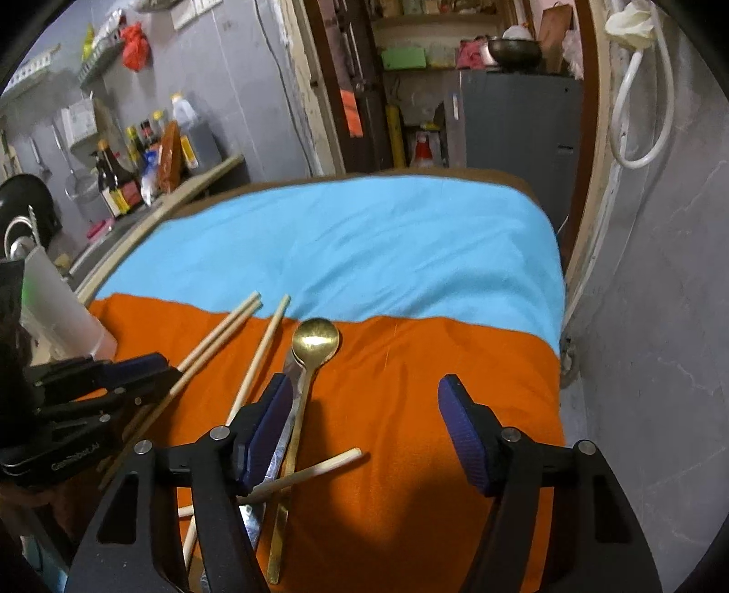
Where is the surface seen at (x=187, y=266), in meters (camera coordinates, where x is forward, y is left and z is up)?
(0.235, 0.171, 0.037)

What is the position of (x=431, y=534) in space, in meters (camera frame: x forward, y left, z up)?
(0.083, -0.028, -0.094)

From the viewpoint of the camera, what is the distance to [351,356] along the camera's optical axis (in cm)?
15.1

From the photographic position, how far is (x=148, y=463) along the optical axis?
52mm

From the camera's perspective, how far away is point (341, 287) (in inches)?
7.20

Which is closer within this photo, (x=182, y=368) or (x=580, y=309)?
(x=182, y=368)

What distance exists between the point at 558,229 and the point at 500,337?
1117mm

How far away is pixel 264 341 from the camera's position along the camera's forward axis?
0.520 ft

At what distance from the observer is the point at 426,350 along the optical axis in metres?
0.145

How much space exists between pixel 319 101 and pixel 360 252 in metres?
0.557

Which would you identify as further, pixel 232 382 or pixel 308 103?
pixel 308 103

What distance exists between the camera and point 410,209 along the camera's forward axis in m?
0.210

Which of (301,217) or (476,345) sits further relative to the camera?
(301,217)

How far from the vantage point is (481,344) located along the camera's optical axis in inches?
5.56

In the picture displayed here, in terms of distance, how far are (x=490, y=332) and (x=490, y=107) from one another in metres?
0.901

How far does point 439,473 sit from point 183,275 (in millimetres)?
262

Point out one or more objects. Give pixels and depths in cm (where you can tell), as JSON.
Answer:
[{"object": "knife", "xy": [291, 377]}, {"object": "crossed chopstick", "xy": [319, 467], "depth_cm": 10.3}, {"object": "spoon", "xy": [315, 341], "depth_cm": 15.9}]

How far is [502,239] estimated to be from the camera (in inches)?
6.88
